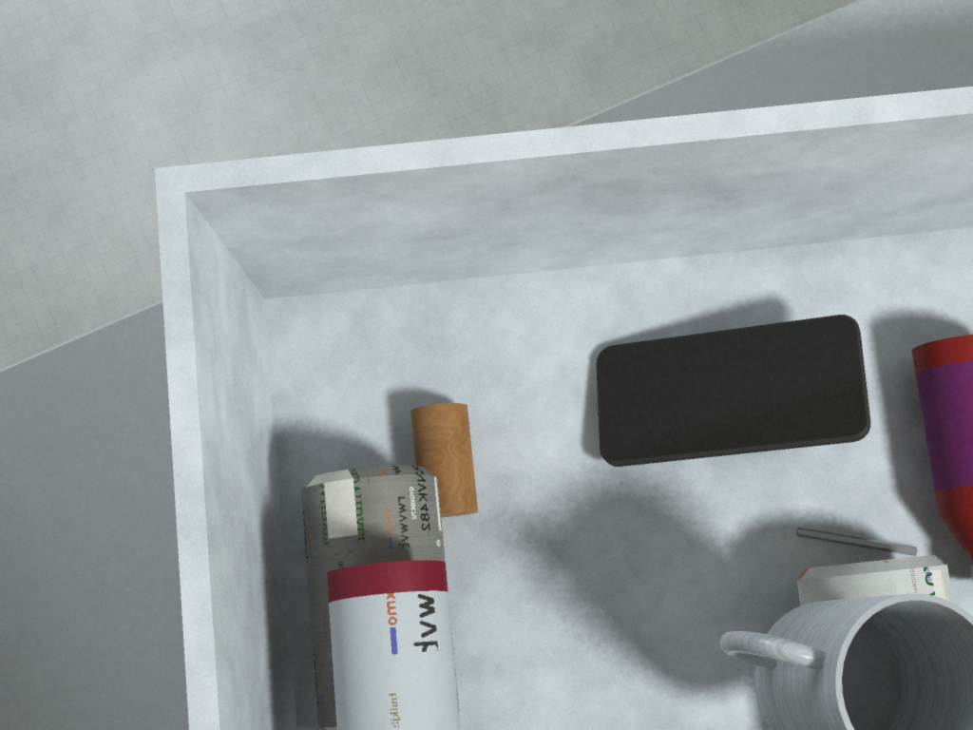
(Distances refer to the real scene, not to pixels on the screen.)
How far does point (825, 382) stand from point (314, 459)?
303mm

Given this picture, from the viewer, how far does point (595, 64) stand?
5.395 feet

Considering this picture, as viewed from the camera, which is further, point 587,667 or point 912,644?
point 587,667

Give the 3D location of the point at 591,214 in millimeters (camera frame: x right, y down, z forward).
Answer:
(56, -80, 714)

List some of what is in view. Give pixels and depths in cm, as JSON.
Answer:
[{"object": "phone", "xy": [733, 392], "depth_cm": 77.3}, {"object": "cylinder", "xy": [447, 454], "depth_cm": 77.3}]

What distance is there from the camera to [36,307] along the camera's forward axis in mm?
1594

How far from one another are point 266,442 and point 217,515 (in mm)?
166

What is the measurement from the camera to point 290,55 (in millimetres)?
1649

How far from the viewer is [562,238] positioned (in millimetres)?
755

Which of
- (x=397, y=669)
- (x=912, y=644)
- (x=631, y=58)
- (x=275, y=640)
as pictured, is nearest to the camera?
(x=397, y=669)

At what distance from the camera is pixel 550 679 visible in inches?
30.84

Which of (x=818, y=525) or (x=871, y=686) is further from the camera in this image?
(x=818, y=525)

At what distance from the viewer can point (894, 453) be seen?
80.6 cm

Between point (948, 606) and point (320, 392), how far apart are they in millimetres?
384

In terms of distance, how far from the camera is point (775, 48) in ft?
2.80

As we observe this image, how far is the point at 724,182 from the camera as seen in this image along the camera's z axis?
68.1 cm

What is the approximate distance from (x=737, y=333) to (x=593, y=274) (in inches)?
3.89

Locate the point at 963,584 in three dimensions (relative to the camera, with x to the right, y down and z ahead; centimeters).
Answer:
(28.2, 12.9, 79.2)
